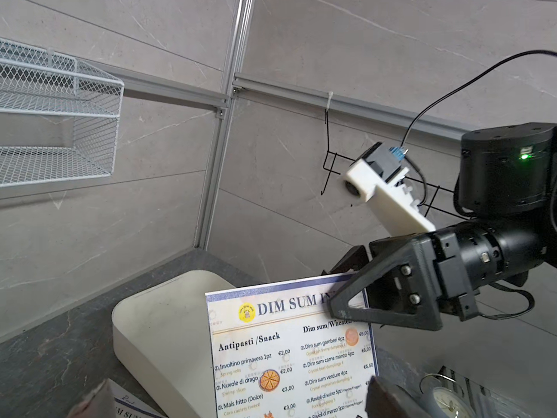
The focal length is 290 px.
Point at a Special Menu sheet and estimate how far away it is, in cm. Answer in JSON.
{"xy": [293, 360], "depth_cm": 22.4}
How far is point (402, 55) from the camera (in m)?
0.61
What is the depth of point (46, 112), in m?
0.33
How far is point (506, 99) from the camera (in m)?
0.55
